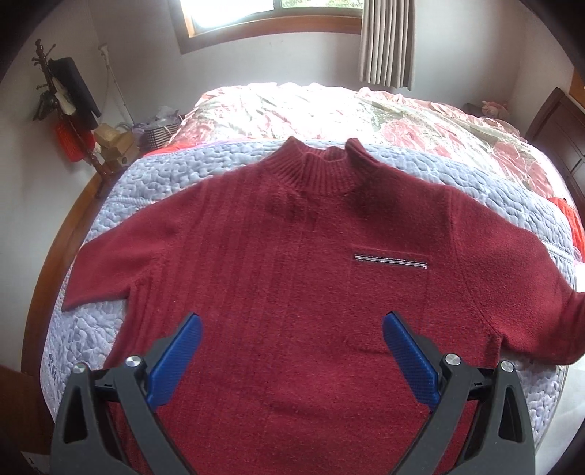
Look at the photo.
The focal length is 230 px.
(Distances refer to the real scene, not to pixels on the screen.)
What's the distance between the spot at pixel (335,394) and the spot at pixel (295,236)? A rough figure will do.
18 centimetres

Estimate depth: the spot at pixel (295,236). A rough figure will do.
26 centimetres

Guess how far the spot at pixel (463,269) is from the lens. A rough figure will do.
20 centimetres

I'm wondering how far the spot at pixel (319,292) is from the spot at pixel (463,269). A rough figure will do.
17 centimetres

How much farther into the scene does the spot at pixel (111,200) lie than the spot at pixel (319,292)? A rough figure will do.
13 centimetres

